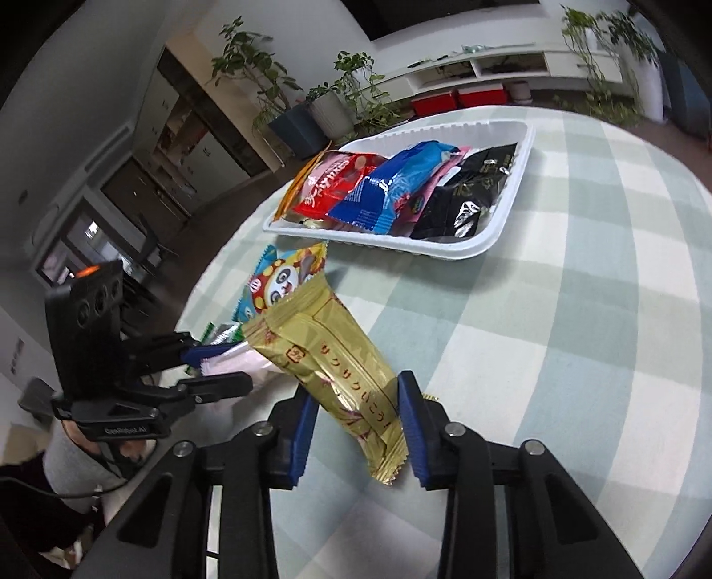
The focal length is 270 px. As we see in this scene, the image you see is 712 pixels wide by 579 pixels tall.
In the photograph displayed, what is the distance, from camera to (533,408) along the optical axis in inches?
3.86

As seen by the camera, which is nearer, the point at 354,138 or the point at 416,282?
the point at 416,282

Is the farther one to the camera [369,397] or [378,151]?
[378,151]

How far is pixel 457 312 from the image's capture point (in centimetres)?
14.8

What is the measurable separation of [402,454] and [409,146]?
0.315 metres

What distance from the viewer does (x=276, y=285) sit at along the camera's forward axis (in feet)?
0.669

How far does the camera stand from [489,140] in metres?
0.209

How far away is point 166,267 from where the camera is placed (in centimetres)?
334.1

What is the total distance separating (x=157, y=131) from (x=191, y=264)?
8.292 ft

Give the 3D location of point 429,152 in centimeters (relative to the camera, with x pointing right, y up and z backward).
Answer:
(5.9, 12.8, -19.2)

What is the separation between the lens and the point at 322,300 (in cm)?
10.9

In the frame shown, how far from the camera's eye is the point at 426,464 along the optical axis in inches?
2.57

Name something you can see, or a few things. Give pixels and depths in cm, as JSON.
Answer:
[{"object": "gold packet", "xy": [338, 361], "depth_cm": 10.2}]

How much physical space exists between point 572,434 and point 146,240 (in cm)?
414.9

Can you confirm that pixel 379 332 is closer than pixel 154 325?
Yes

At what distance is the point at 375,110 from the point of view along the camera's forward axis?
5.172 ft

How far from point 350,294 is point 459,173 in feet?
0.429

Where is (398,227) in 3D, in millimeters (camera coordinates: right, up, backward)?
(31, 62, -199)
